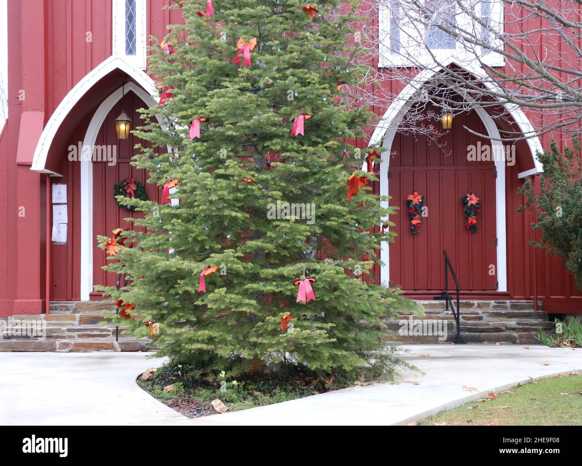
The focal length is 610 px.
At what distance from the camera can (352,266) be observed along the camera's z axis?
6.03 metres

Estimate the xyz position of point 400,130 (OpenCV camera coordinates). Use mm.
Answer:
(1808, -1697, 10133)

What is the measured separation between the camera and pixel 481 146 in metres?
10.6

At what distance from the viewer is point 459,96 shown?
1083cm

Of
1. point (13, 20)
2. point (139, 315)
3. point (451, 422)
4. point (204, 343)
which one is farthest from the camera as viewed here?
point (13, 20)

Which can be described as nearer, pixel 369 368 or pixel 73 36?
pixel 369 368

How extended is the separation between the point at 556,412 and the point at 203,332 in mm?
3108

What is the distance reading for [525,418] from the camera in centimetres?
490

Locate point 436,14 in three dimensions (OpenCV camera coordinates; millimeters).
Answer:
(1533, -2300, 6426)

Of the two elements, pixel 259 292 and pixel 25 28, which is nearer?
pixel 259 292

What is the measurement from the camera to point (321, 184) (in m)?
6.23

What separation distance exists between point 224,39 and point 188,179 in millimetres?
1784

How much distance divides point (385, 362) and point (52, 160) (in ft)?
21.9

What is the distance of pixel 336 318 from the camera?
609 centimetres

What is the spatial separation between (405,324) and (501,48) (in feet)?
14.8

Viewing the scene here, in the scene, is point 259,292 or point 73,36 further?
point 73,36

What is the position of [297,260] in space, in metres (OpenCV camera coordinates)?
(0.06, 0.28, 6.22)

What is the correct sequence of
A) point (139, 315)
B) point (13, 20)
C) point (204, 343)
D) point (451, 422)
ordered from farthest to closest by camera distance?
point (13, 20)
point (139, 315)
point (204, 343)
point (451, 422)

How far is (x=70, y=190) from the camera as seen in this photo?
10.7 m

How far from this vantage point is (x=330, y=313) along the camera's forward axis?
6.13 m

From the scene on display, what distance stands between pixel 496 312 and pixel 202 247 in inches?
224

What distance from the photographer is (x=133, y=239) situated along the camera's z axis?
6488 mm

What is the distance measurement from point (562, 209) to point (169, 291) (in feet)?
19.1
